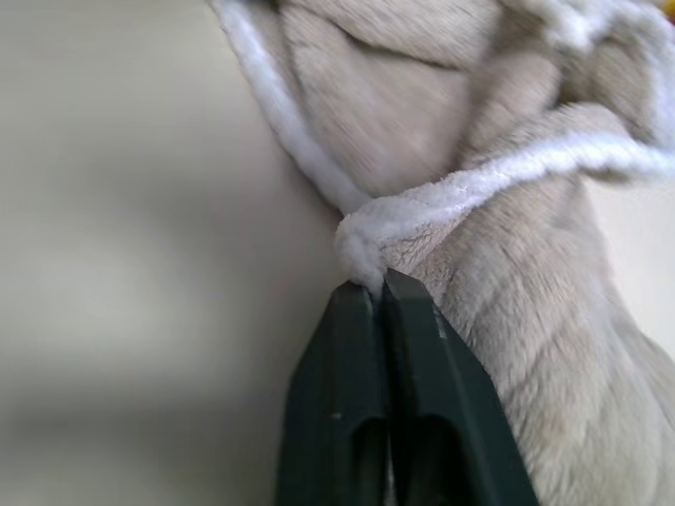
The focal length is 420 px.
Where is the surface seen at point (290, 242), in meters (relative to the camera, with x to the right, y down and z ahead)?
(-0.010, -0.002, 0.102)

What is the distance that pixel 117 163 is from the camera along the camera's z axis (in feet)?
0.313

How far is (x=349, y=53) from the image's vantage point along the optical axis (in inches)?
4.65

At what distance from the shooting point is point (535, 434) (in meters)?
0.076

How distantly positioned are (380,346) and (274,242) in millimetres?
41

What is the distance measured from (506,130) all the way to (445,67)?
3.5 cm

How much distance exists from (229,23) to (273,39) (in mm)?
15

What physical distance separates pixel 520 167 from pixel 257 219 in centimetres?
6.3

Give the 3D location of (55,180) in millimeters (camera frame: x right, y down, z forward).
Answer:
(-60, -16, 90)

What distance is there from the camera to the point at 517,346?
8.3cm

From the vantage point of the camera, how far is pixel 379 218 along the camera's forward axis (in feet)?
0.287

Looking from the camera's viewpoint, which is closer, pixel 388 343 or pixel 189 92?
pixel 388 343

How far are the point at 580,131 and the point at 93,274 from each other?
0.381ft

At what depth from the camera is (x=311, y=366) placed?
0.213 feet

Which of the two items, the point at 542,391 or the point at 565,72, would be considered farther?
the point at 565,72

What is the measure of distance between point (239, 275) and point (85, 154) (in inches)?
1.74

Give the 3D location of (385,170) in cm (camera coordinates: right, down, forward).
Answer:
(1.4, -2.1, 10.8)

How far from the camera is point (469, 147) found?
0.352 feet

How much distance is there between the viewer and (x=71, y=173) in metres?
0.091

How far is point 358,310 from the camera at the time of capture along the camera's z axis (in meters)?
0.073
